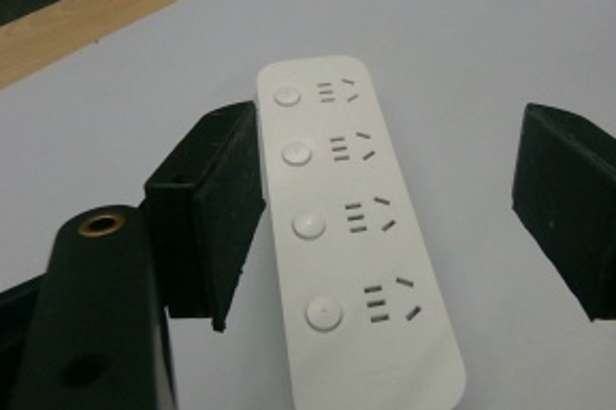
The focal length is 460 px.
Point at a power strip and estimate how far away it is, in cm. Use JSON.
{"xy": [374, 351], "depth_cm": 18.2}
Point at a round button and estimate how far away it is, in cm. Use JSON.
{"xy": [322, 310], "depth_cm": 19.0}
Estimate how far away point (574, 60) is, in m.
0.340
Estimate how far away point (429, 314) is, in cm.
19.2
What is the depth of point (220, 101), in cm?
30.3
